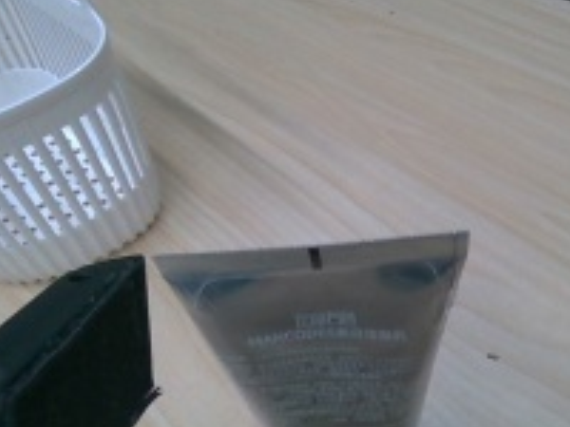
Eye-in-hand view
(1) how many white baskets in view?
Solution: just one
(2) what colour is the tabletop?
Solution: light wood / beige
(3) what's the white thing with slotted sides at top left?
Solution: It's a white plastic basket.
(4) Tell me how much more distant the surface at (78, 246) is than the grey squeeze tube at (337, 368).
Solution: 16.0 cm
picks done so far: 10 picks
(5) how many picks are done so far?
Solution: 10 picks
